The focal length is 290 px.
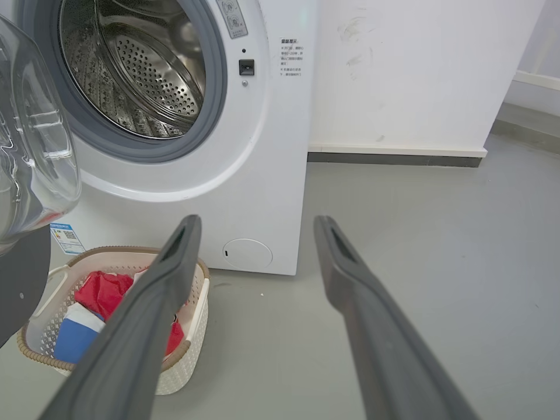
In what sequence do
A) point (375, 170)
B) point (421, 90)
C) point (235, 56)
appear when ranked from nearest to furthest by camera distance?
1. point (235, 56)
2. point (421, 90)
3. point (375, 170)

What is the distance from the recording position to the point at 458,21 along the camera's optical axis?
853mm

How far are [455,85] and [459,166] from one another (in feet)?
1.020

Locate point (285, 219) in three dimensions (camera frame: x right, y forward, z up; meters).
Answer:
(0.009, 0.570, -0.019)

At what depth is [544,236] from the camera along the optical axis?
33.40 inches

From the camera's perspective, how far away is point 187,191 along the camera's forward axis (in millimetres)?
554

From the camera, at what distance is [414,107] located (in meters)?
1.011

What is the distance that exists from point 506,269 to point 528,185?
1.512 ft

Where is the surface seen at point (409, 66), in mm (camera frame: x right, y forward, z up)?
(405, 931, 453)

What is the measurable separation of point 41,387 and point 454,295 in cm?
88.4

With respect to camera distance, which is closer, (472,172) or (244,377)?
(244,377)

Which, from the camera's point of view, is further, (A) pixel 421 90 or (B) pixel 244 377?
(A) pixel 421 90

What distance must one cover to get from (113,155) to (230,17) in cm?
33.0

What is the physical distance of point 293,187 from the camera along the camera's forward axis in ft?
1.708

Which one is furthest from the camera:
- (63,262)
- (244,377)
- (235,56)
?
(63,262)

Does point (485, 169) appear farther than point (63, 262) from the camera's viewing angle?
Yes

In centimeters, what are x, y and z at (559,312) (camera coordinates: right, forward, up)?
(61.2, 66.2, -22.5)

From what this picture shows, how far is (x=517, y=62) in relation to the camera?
2.986 ft

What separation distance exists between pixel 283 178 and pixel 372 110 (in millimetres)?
664

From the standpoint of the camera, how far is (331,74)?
0.954 meters

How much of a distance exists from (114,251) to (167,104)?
1.543ft

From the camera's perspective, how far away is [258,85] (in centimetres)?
42.5

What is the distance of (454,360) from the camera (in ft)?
1.898
